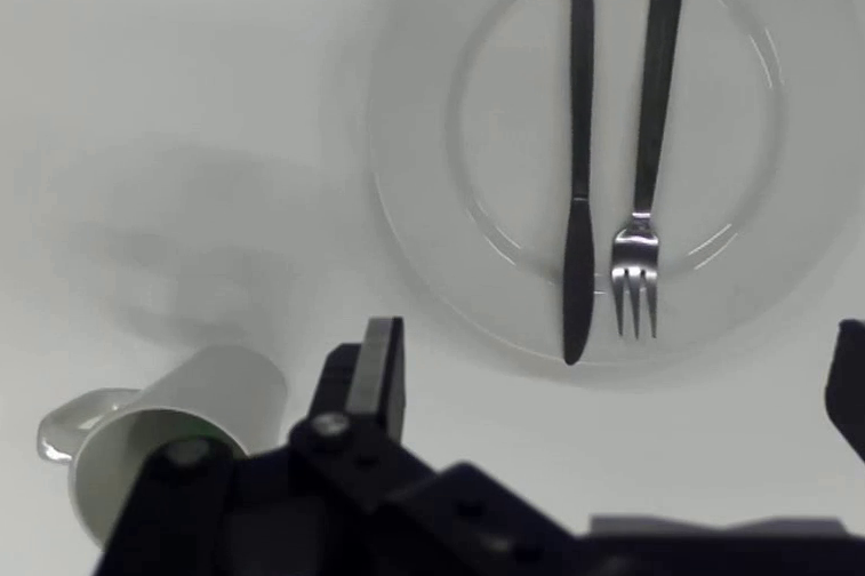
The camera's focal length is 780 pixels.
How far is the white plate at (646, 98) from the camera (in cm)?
39.0
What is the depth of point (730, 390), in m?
0.455
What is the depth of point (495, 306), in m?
0.428
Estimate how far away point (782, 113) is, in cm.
41.0
